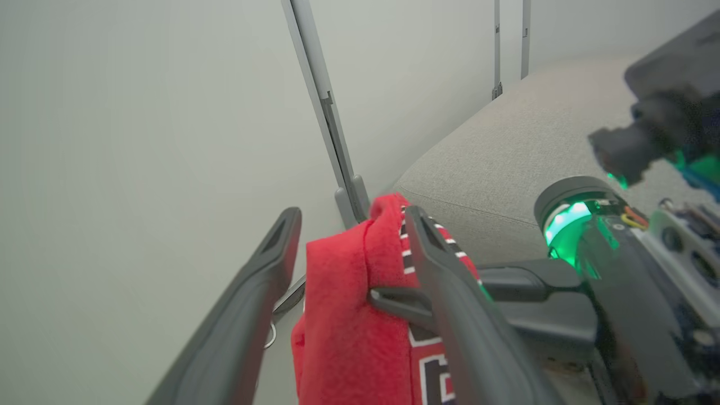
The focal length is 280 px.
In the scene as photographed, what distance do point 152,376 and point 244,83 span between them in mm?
620

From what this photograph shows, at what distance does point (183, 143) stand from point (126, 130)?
84mm

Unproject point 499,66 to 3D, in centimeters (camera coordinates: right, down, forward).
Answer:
(71.6, -65.7, 140.1)

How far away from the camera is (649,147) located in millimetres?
76

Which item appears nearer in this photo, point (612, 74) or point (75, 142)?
point (75, 142)

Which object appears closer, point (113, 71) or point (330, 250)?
point (330, 250)

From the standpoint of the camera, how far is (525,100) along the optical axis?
684 mm

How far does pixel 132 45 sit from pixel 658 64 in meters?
0.596

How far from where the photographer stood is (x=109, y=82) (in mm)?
407

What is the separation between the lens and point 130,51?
0.417 meters

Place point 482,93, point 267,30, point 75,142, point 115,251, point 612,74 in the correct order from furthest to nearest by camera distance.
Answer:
1. point 482,93
2. point 612,74
3. point 267,30
4. point 115,251
5. point 75,142

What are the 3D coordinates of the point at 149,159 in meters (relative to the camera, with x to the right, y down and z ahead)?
(-0.363, -0.060, 0.465)

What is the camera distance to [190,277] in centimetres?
55.2

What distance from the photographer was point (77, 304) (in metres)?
0.425

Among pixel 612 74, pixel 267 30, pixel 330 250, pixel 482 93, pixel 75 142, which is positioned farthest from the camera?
pixel 482 93

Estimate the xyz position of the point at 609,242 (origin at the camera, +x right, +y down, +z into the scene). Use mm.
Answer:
(97, 19, 104)

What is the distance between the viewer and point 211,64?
0.506 meters

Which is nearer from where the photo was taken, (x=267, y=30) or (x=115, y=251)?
(x=115, y=251)

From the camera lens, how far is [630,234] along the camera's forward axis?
0.102 metres

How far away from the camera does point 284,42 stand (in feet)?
1.963

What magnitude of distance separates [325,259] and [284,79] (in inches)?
23.55

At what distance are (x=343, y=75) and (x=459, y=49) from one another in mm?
647

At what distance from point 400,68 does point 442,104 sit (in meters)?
0.311
